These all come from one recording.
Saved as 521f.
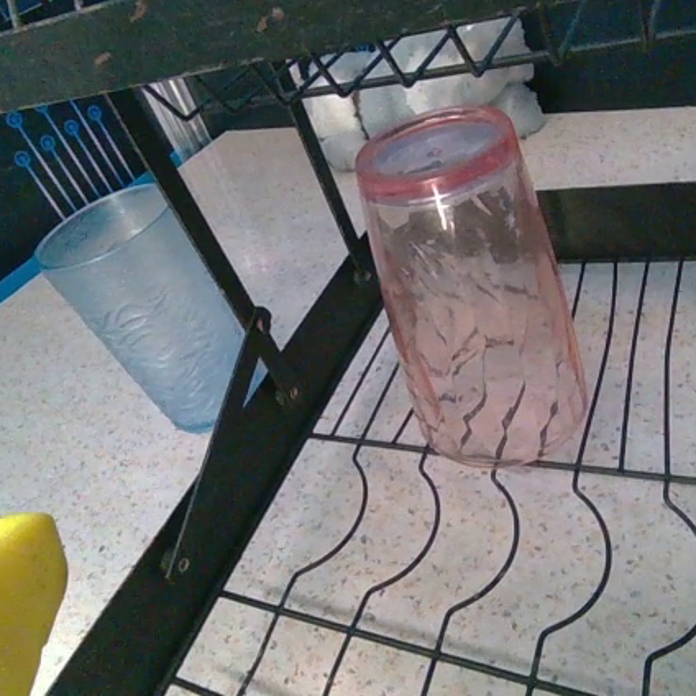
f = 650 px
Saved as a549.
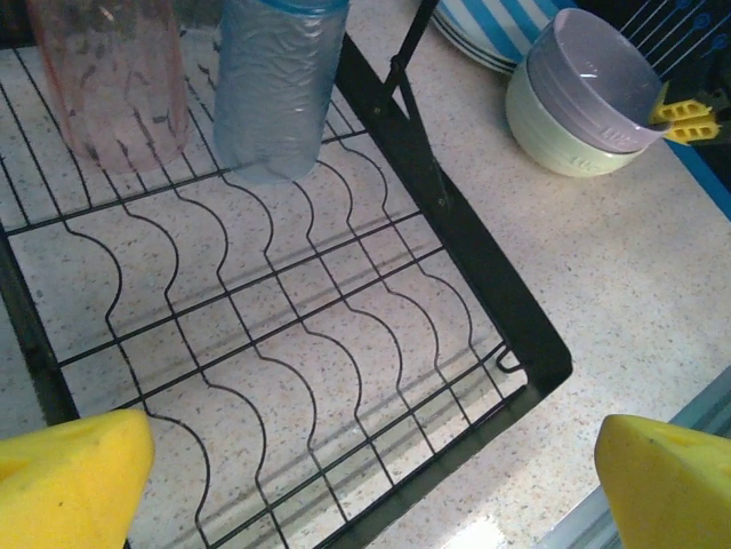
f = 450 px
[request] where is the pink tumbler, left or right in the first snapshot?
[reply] right
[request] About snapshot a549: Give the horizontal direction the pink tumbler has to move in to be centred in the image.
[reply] right
